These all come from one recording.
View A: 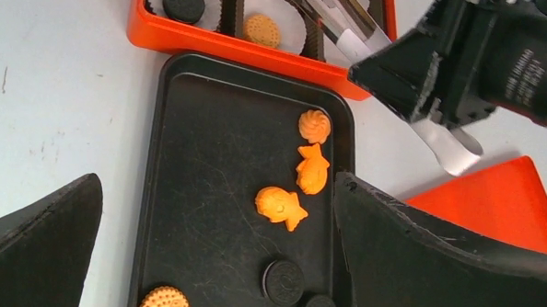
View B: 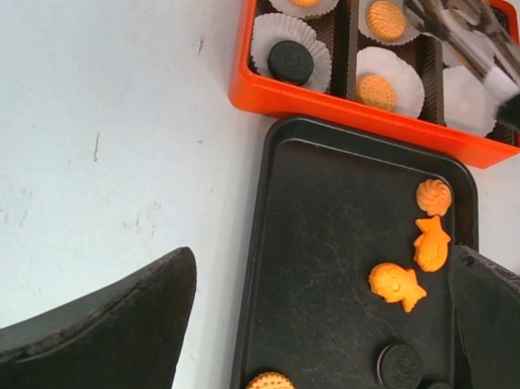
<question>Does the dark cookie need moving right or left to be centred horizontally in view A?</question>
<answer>Right.</answer>
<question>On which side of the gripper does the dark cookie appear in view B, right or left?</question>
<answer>Right.</answer>
